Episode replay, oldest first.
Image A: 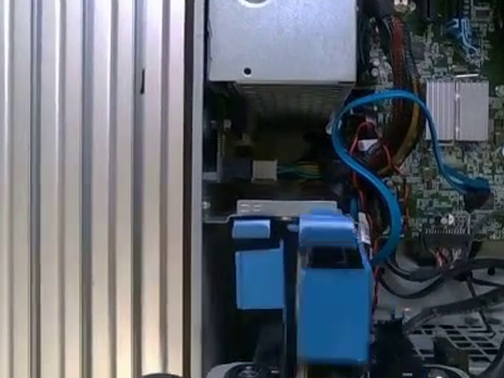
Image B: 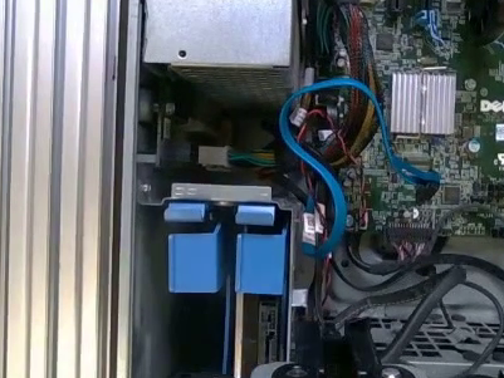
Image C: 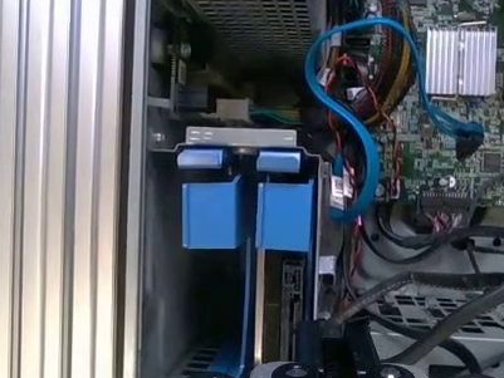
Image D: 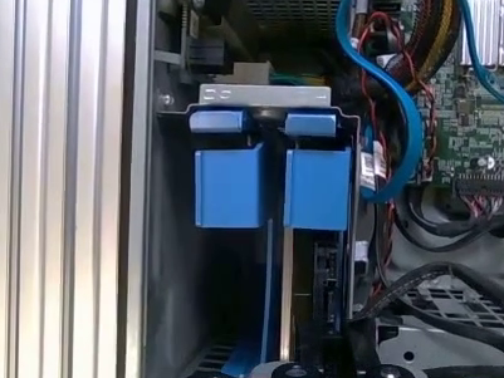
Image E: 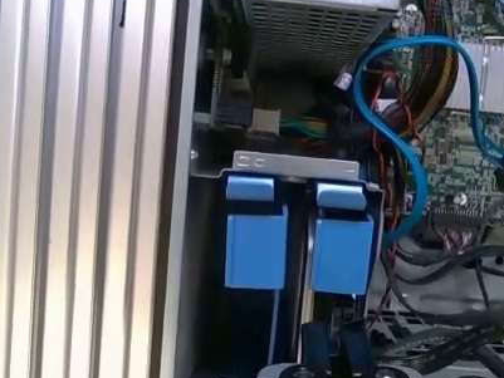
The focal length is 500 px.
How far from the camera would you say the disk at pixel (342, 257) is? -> around 174 mm
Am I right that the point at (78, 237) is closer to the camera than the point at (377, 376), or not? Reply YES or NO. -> NO
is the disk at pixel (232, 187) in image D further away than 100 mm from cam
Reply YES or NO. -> YES
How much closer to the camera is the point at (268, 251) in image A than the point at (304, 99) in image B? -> 106 mm
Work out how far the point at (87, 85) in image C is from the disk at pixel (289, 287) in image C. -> around 247 mm
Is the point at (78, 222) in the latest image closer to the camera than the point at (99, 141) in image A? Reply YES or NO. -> YES
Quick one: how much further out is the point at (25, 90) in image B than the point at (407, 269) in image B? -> around 52 mm
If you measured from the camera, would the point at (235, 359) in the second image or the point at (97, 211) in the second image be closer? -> the point at (235, 359) in the second image
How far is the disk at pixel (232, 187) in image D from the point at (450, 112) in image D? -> around 176 mm
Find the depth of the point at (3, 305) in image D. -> around 349 mm
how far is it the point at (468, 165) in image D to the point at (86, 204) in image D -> around 245 mm
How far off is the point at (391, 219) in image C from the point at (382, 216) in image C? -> around 8 mm
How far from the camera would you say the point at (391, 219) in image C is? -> around 326 mm
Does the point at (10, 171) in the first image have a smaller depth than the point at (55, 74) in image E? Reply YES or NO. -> NO
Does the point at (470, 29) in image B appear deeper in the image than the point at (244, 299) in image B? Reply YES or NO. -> YES
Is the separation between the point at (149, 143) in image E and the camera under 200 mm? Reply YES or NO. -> NO
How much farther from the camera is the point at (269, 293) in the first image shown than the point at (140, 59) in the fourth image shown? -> 59 mm
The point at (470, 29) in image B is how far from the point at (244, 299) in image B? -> around 252 mm
